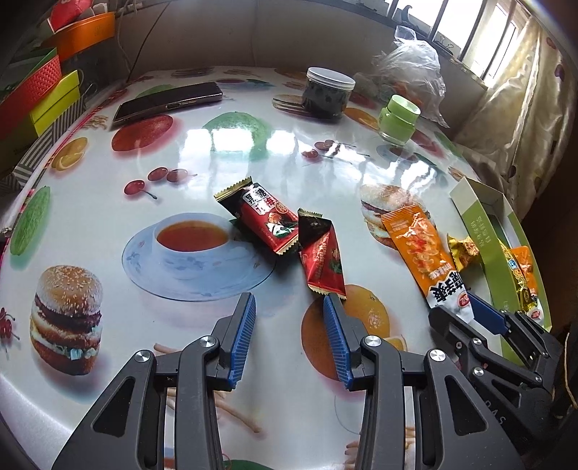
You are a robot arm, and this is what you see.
Prompt: In terms of depth, which comes first from the camera: the spot at pixel (276, 395) or the spot at pixel (120, 179)?
Response: spot at pixel (276, 395)

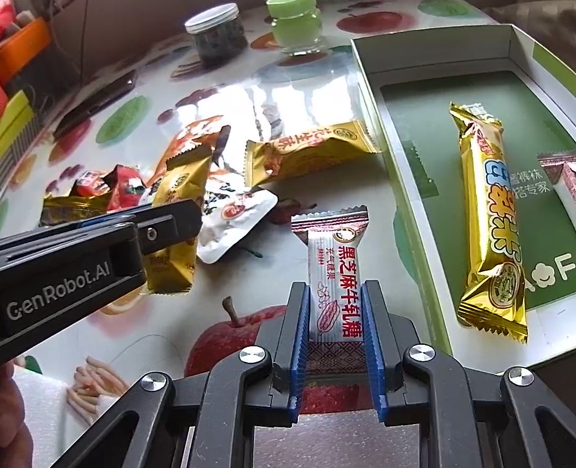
Prompt: In terms of depth, which comes first from the camera: the spot at pixel (307, 60) or the spot at pixel (170, 248)?
Response: spot at pixel (170, 248)

